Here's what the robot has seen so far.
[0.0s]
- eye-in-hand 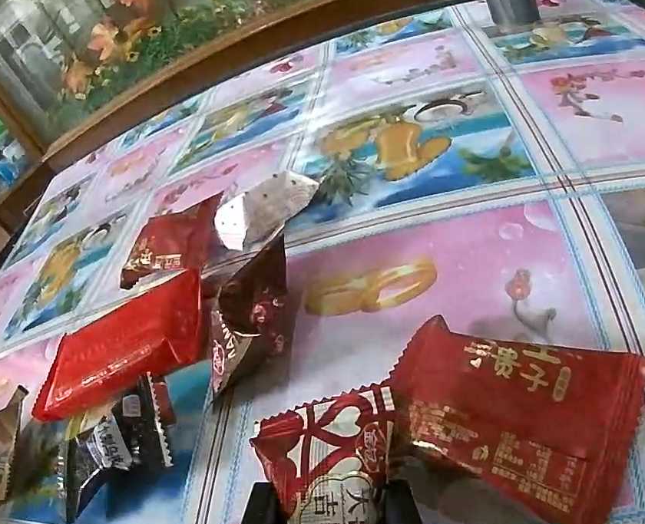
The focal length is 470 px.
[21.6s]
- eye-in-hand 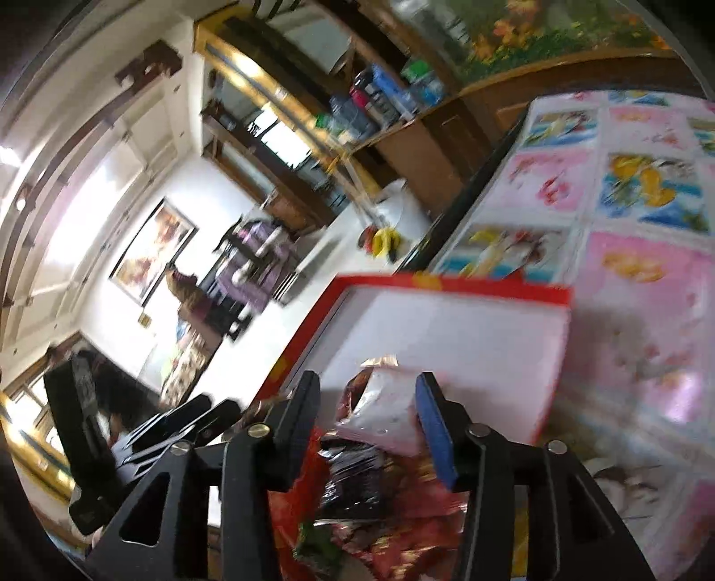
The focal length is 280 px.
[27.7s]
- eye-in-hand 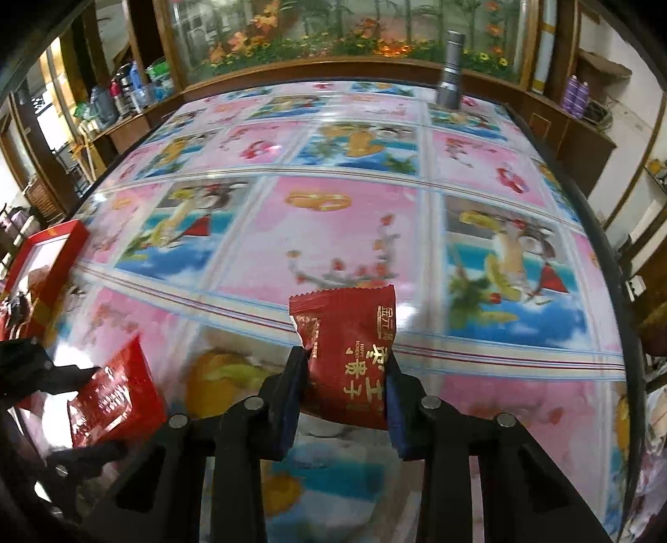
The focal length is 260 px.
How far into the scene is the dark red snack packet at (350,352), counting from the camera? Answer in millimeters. It's about 103mm away.
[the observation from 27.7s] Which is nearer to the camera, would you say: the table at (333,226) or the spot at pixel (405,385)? The spot at pixel (405,385) is closer.
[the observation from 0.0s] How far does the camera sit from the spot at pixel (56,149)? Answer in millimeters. Maybe 1302mm.
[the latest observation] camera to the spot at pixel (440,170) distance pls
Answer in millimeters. I'd say 240mm.
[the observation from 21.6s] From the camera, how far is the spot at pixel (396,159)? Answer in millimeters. The depth is 1463mm.
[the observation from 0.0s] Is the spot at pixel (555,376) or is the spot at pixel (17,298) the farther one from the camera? The spot at pixel (17,298) is further.
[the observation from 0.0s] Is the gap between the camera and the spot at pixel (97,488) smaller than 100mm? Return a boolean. false
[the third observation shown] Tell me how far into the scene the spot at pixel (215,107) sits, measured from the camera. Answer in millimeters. Roughly 446mm.
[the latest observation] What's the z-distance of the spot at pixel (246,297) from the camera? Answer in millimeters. Close to 166mm.
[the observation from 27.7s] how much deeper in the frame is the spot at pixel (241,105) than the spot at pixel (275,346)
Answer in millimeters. 278mm farther.
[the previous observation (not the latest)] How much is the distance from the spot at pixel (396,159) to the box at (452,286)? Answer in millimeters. That's roughly 1533mm.
